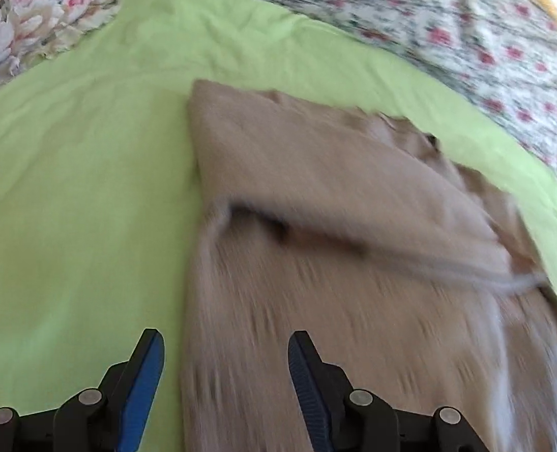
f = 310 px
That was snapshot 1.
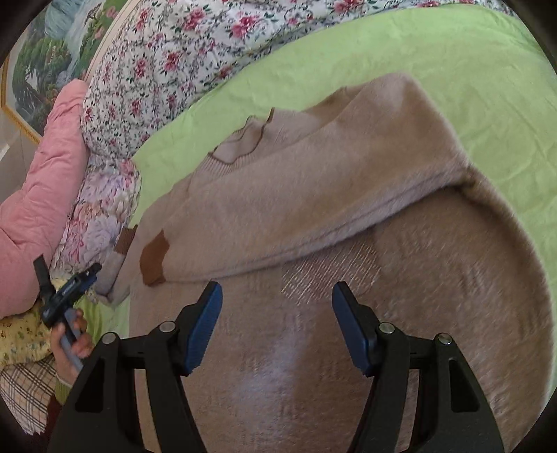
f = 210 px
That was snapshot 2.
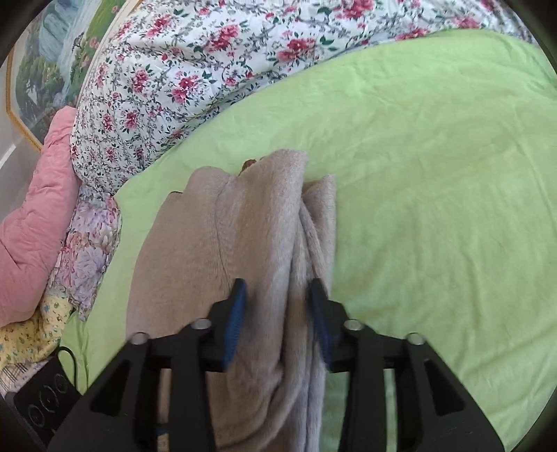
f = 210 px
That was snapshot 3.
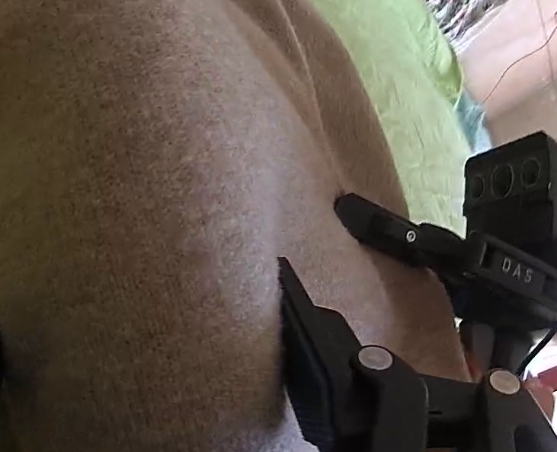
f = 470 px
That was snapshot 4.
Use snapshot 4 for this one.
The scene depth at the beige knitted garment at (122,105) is 3.4 inches.
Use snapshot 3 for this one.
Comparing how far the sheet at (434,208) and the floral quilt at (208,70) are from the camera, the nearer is the sheet.
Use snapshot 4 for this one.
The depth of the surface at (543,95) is 73.9 inches.
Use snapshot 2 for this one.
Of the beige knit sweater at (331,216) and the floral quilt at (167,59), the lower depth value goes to the beige knit sweater.
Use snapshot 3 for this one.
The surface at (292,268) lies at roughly 4.6 inches from the camera.
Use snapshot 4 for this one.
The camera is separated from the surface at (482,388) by 3.3 inches.
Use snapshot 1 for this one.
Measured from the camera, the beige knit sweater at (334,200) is 8.6 inches away.
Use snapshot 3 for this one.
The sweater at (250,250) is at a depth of 5.0 inches.
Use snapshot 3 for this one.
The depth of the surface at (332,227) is 6.3 inches.
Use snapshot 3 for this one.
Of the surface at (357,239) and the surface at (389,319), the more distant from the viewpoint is the surface at (357,239).
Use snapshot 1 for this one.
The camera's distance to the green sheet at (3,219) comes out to 5.7 inches.
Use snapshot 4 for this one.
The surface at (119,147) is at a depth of 3.4 inches.
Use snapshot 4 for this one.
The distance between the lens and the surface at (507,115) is 78.3 inches.
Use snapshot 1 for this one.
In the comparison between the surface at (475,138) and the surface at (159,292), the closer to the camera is the surface at (159,292).
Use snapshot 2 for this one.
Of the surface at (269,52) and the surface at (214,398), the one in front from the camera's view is the surface at (214,398).
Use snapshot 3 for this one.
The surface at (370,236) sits 5.7 inches from the camera.
